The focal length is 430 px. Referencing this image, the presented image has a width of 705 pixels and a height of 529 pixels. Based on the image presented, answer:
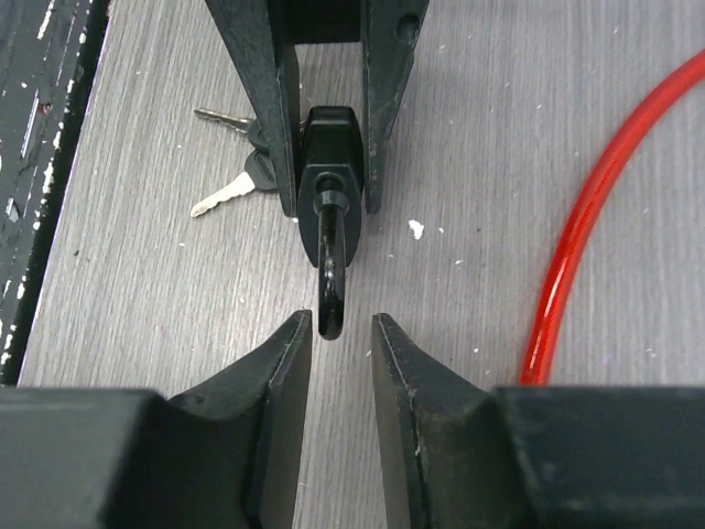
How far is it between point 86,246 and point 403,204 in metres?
0.169

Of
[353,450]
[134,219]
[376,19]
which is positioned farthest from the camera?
[134,219]

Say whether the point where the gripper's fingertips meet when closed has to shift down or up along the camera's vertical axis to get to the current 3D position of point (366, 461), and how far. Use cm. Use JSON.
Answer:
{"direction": "down", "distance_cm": 7.3}

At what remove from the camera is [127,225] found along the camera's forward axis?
22.9 cm

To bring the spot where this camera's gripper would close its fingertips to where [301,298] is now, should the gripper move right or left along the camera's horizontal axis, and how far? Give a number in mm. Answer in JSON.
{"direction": "left", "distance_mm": 21}

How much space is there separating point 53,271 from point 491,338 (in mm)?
229

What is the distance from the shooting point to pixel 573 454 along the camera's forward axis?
3.1 cm

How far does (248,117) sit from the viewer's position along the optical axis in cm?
23.8

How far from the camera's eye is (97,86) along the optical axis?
0.798 feet

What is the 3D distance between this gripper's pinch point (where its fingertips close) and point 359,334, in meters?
0.068

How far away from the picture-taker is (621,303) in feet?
0.705

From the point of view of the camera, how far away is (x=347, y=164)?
0.161 metres

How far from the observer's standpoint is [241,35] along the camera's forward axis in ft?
0.450

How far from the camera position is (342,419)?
8.22 inches

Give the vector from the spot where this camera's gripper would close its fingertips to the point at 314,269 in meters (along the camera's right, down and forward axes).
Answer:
(-0.014, -0.018, 0.072)

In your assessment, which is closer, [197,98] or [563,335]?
[563,335]

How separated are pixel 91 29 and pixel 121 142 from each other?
7.7cm

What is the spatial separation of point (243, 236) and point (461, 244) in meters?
0.112

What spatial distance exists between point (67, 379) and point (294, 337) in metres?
0.166

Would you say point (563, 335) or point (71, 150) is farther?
point (71, 150)

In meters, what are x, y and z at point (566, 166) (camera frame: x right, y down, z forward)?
(0.117, -0.054, 0.228)

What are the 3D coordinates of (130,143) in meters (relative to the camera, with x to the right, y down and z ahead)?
(-0.119, -0.069, 0.237)

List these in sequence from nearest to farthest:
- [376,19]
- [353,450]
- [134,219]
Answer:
[376,19] → [353,450] → [134,219]

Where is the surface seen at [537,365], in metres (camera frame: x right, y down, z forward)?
(0.087, 0.044, 0.198)

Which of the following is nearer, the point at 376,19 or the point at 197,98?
the point at 376,19

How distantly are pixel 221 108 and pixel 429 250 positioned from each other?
13.8 centimetres

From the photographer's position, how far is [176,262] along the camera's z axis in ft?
0.736
